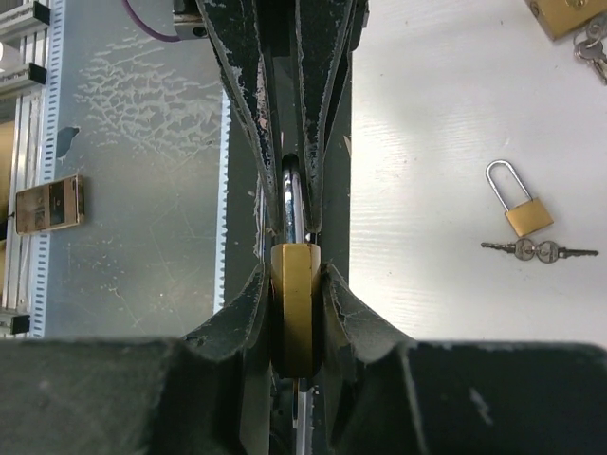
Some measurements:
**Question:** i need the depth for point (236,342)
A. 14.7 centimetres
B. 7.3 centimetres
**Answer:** B

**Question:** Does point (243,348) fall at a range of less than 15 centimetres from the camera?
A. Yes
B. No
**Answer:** A

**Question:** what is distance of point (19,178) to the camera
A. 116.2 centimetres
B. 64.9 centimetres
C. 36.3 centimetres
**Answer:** B

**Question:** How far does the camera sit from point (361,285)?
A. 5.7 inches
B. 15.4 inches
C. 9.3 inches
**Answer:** B

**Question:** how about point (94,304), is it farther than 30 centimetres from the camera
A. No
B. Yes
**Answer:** B

